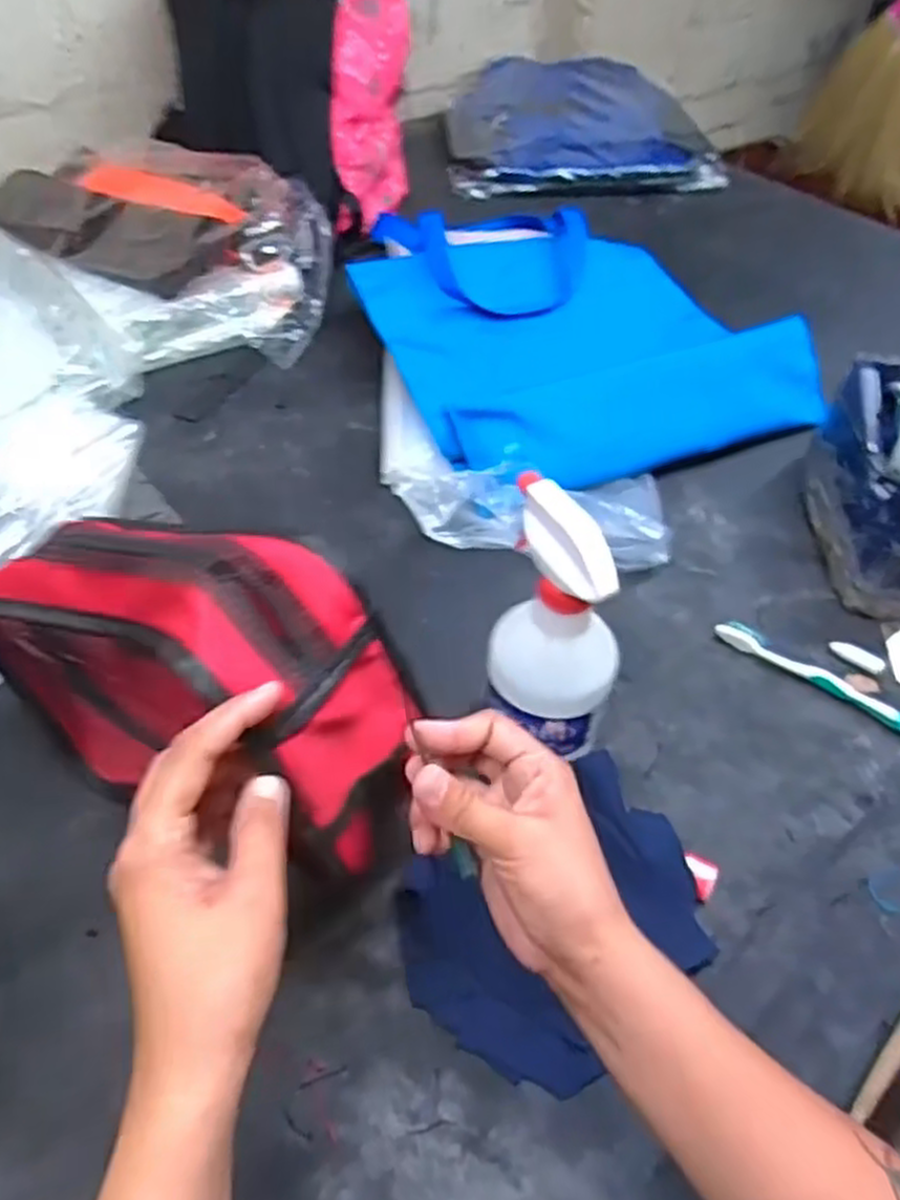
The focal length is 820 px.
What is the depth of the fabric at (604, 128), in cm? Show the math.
Edge pixels: (447, 153), (711, 144)
True size ≈ 39.9 cm
Apparent size = √((711 − 447)² + (153 − 144)²) = 264 px
Distance from the camera = focal length × true size ÷ apparent size = 820 × 39.9 ÷ 264 = 123.9 cm
